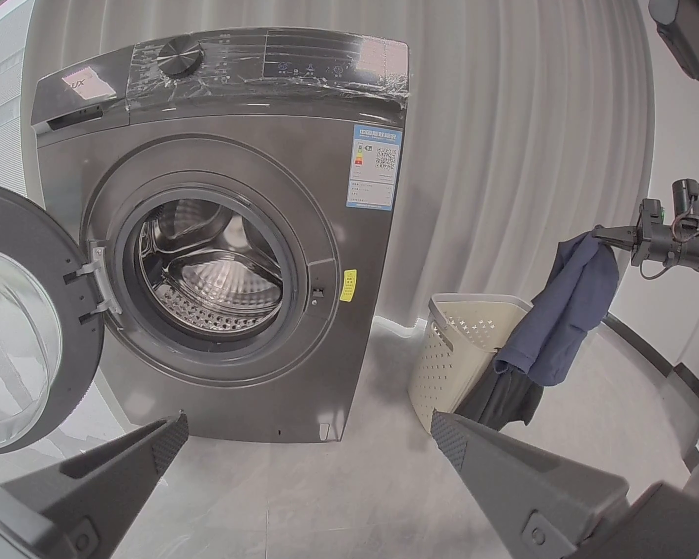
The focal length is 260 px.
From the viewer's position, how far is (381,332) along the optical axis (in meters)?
1.14

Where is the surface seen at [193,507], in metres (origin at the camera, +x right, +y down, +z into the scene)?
(-0.325, 0.514, 0.373)

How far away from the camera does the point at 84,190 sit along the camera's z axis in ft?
0.83

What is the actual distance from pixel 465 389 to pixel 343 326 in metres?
0.37

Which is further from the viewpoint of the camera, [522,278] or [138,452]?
[522,278]

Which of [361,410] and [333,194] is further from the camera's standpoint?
[361,410]

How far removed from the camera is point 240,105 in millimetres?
264

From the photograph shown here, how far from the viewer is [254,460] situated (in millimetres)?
525

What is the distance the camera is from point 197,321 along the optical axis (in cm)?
50.0

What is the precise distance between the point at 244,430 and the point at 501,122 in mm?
1323

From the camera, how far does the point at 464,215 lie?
1012mm

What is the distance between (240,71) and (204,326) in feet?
1.55

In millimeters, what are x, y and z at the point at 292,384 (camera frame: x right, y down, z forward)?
(-109, 209, 477)

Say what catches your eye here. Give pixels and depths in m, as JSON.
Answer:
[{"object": "drum", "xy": [217, 271], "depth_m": 0.654}]

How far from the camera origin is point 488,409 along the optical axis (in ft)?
1.71

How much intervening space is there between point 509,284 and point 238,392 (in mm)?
1308

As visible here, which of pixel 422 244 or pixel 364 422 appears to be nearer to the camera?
pixel 364 422

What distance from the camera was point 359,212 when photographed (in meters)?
0.36
